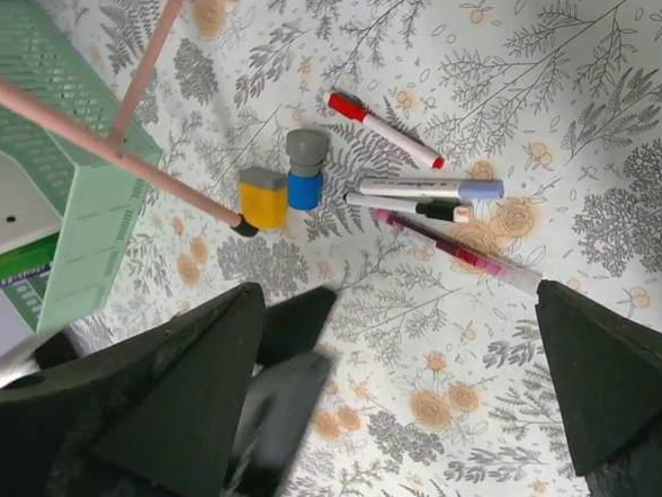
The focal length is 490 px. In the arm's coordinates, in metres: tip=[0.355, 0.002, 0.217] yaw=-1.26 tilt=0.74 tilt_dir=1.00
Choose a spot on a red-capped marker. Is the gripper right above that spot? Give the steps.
Red-capped marker: at (352, 111)
Where the gripper would land: (562, 169)
Error right in the picture ≈ -0.159 m
Error up in the picture ≈ 0.033 m
Picture right, in the arm's axes = (cos(yaw), sin(yaw)) = (cos(-1.26), sin(-1.26)) = (0.306, -0.952)
Picture up, in the arm's axes = (-sin(yaw), cos(yaw)) = (0.952, 0.306)
Move = error right * picture right + error up * picture up = -0.159 * (0.306, -0.952) + 0.033 * (0.952, 0.306) = (-0.017, 0.161) m
Target = tip + move = (0.355, 0.002) + (-0.017, 0.161) = (0.338, 0.163) m
Distance to move = sqrt((-0.017)^2 + 0.161^2) = 0.162 m
Lined up (within 0.02 m)? 0.162 >= 0.02, so no
